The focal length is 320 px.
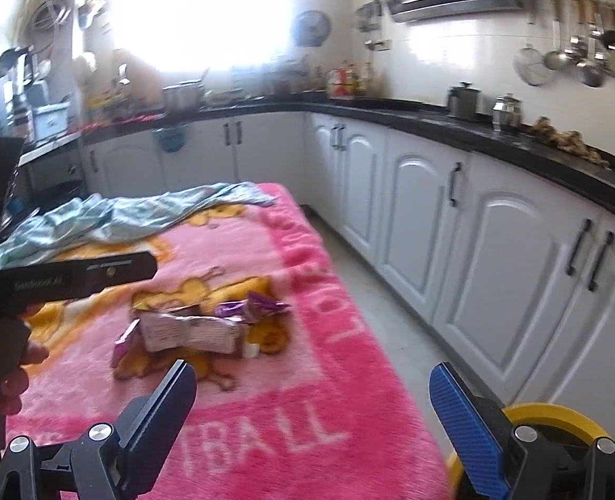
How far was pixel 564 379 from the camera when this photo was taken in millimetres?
504

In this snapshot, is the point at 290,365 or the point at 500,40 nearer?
the point at 290,365

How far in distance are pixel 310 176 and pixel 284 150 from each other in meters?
0.215

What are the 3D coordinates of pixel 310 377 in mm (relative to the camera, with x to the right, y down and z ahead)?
(3, 123, 294)

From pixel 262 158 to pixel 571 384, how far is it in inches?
68.57

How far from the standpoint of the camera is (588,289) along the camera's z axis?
452mm

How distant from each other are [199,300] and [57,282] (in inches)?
11.44

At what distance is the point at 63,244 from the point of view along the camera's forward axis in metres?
0.537

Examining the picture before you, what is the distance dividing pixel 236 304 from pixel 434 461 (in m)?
0.272

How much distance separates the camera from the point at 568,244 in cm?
49.4

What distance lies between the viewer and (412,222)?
1033 millimetres

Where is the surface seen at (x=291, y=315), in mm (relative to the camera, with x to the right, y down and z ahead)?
(-19, 77, 376)

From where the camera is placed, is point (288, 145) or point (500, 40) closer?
point (500, 40)

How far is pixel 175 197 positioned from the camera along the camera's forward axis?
703mm

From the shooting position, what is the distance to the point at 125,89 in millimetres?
1636

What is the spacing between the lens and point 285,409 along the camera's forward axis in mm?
260

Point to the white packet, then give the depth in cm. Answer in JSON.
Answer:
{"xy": [192, 333], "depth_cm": 31.0}

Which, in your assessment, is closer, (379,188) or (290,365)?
(290,365)
